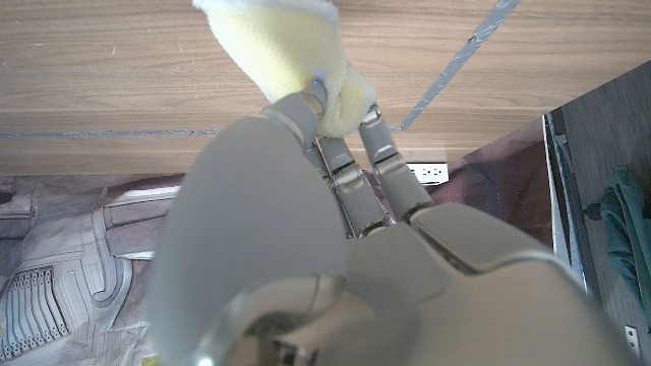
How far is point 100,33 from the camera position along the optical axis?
20.4 centimetres

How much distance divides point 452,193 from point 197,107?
66.3 cm

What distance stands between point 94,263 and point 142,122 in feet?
1.546

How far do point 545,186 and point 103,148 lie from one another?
41.27 inches

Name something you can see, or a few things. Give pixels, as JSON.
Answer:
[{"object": "sponge", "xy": [285, 46]}]

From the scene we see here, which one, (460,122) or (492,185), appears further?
(492,185)

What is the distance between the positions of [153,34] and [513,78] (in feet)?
1.300

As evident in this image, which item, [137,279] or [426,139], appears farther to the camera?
[137,279]

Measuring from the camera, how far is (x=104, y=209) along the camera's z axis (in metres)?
0.600

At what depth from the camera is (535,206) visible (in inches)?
23.55

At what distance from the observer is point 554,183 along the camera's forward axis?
57.47 inches

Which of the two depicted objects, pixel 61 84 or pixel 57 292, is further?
pixel 57 292

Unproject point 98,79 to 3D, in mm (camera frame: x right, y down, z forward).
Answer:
(-260, -118, 264)

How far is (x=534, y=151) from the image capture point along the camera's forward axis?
619 millimetres

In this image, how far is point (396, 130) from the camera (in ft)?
1.356

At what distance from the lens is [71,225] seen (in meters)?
0.581

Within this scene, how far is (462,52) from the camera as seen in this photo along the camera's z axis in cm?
23.5

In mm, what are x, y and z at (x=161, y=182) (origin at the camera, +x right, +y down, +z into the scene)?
(-451, -18, 641)
